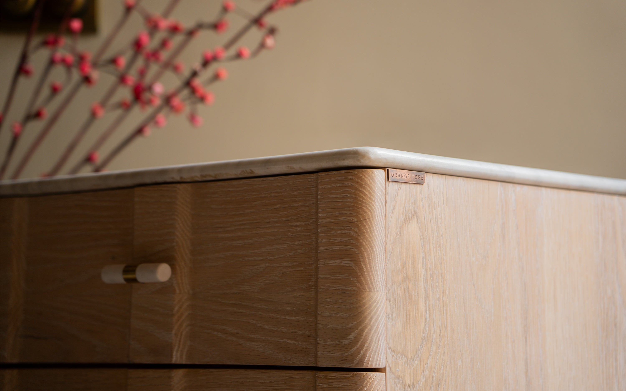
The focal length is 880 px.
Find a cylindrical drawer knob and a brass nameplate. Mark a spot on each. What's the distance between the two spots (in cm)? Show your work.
Cylindrical drawer knob: at (136, 273), depth: about 86.9 cm
Brass nameplate: at (405, 176), depth: about 80.5 cm
Gap across the image: about 27.7 cm
Depth gap = 86.9 - 80.5 = 6.4 cm
Distance = sqrt(gap across the image^2 + depth gap^2) = sqrt(27.7^2 + 6.4^2) = 28.4 cm
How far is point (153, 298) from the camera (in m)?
0.889
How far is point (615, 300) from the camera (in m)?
0.952
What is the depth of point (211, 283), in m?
0.866
